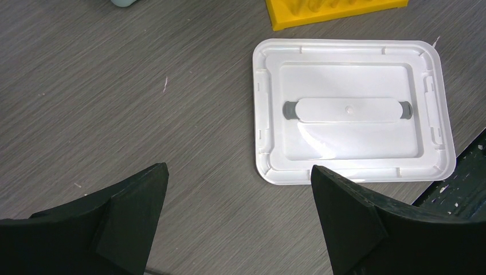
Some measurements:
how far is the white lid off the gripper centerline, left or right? Maybe 0.169 m right.
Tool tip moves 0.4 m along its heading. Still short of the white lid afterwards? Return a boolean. false
